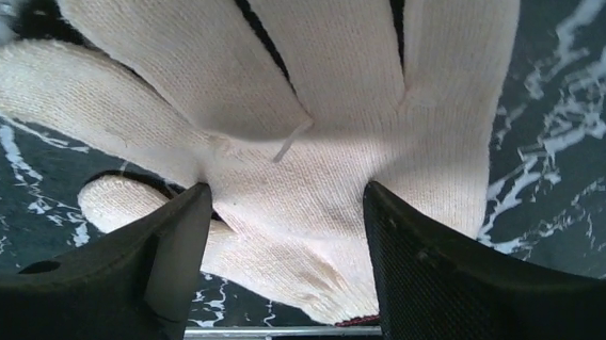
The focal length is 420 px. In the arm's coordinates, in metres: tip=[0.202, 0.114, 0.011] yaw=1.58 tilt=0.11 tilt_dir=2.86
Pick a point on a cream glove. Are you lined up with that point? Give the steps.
Cream glove: at (287, 157)
Going straight down, the gripper lands at: (287, 189)
Offset right in the picture ≈ -0.001 m
Offset up in the picture ≈ 0.024 m
Picture right, in the arm's axes = (cos(yaw), sin(yaw)) = (cos(1.58), sin(1.58)) = (-0.009, 1.000)
Picture up, in the arm's axes = (-sin(yaw), cos(yaw)) = (-1.000, -0.009)
Move = offset right * picture right + offset up * picture up = -0.001 * (-0.009, 1.000) + 0.024 * (-1.000, -0.009) = (-0.024, -0.001) m
New position = tip + move = (0.202, 0.114) + (-0.024, -0.001) = (0.178, 0.113) m
Length of the move = sqrt((-0.024)^2 + (-0.001)^2) = 0.024 m
Lined up (within 0.02 m)? 0.024 >= 0.02, so no
